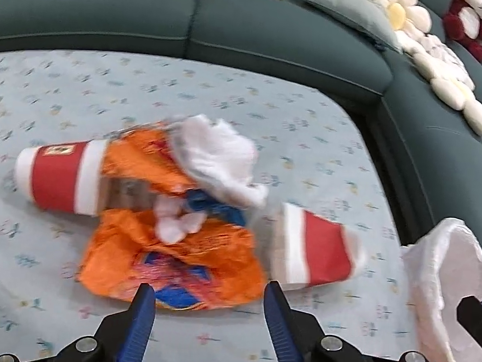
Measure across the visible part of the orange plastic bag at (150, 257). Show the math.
True size ≈ 14.9 cm
Edges: (86, 250), (263, 272)
Size in the image = √((263 - 86)² + (272 - 250)²) = 178 px
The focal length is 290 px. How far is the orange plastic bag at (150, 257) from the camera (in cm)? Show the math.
Distance from the camera = focal length · true size / size in the image = 290 · 14.9 / 178 = 24.3 cm
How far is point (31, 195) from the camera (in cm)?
23.1
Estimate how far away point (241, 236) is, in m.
0.25
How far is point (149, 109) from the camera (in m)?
0.34
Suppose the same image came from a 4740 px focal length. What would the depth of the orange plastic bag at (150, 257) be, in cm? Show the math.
Distance from the camera = focal length · true size / size in the image = 4740 · 14.9 / 178 = 396.8 cm
